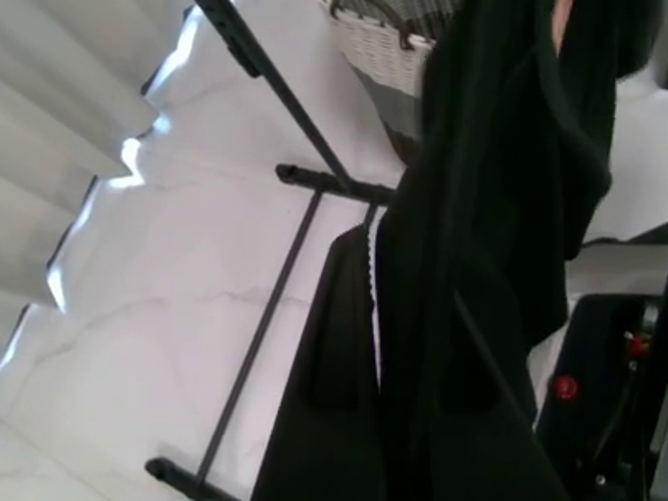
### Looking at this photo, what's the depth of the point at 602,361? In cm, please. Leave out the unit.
72.5

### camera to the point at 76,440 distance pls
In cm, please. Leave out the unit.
123.5

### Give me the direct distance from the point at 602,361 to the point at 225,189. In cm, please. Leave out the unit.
94.1

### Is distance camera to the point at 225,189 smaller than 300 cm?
yep

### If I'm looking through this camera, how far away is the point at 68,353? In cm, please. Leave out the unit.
133.1

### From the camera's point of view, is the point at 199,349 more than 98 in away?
nope

